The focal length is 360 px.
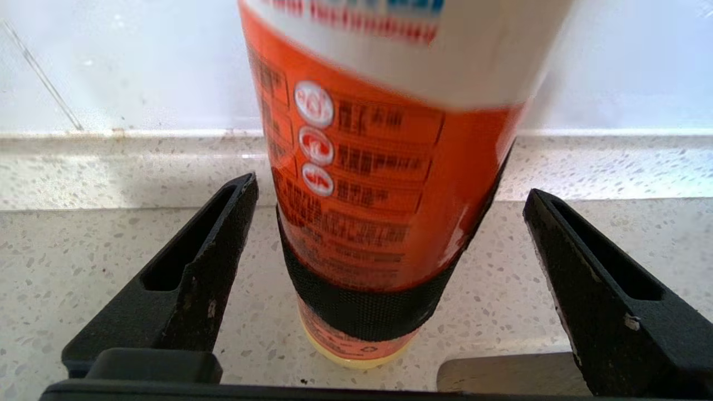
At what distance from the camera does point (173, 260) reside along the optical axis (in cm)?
8.5

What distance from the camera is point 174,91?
175mm

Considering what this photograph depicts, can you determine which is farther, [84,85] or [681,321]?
[84,85]

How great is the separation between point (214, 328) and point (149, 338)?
0.083 ft

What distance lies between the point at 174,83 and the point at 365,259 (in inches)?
5.63

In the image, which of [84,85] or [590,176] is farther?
[590,176]

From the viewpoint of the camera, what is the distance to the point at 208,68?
0.17 m

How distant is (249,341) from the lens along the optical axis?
171mm

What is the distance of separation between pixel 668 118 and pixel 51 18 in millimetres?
304

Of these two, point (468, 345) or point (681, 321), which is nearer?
point (681, 321)

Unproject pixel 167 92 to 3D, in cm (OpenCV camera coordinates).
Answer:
(-9.1, -5.4, 17.4)

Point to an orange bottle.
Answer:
(379, 183)

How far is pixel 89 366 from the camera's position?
60 mm

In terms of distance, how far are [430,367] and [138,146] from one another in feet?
0.60

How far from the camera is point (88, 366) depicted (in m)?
0.06

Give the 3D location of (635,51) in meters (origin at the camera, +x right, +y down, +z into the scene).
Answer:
(0.130, -0.071, 0.168)

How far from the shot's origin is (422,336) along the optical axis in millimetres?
177

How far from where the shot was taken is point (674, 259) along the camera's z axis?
0.695 feet
